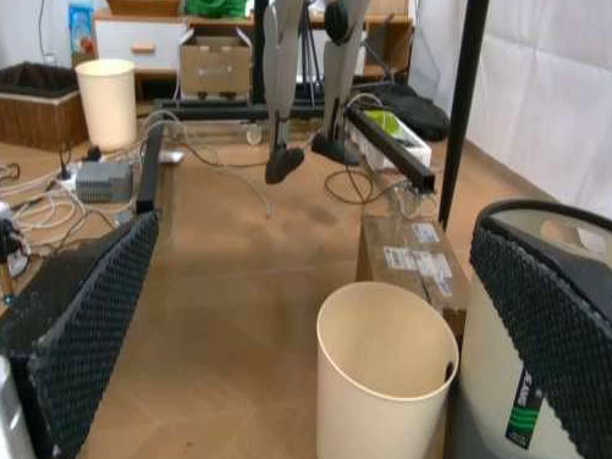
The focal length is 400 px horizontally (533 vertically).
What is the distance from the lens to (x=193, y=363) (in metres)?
0.909

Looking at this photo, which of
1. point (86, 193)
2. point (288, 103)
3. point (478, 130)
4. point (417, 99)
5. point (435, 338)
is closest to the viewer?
point (435, 338)

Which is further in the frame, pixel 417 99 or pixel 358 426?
pixel 417 99

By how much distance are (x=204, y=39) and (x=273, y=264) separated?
3.913 ft

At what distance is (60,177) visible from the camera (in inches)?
55.93

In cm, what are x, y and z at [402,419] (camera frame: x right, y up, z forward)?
(13.8, -20.5, 58.0)

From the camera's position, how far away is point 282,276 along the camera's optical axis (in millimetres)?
1175

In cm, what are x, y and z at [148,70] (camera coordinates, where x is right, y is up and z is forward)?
(-82.0, 62.1, 200.3)

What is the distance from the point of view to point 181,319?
100.8 cm

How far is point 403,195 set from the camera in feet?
4.945

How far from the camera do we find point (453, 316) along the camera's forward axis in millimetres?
800

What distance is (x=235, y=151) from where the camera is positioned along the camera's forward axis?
5.983ft

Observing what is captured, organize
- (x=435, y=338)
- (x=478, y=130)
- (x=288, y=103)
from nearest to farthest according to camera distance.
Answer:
(x=435, y=338) < (x=288, y=103) < (x=478, y=130)

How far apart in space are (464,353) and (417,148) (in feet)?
4.407

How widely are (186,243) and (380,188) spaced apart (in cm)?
80.9

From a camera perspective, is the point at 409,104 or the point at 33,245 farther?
the point at 409,104

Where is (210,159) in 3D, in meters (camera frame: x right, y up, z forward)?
(-0.425, 0.234, 1.739)

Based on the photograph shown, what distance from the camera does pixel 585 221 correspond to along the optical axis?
1.996 feet

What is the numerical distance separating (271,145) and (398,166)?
1.758 ft

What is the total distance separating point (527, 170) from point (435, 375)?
1198mm

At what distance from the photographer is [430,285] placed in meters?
0.849

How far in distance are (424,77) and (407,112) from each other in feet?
1.008

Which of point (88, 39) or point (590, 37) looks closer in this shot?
point (590, 37)
